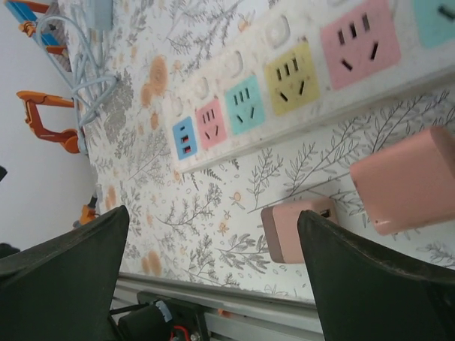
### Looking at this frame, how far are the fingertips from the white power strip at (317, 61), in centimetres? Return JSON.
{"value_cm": 10.1}

